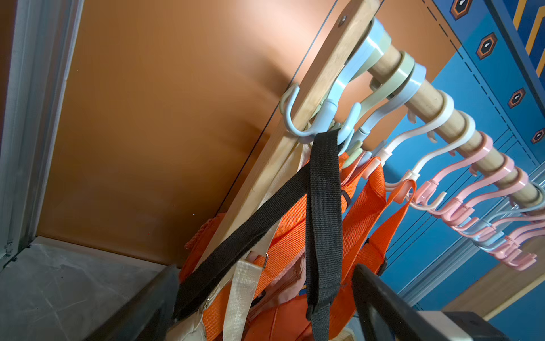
1. Answer this for the image: the surface at (398, 258) closer to the camera than the surface at (105, 298)?
No.
2. Answer this for the image: the surface at (268, 107) closer to the camera than the surface at (198, 48)?
No.
3. Answer this for the image: the surface at (431, 268) closer to the camera than the surface at (280, 75)?
No.
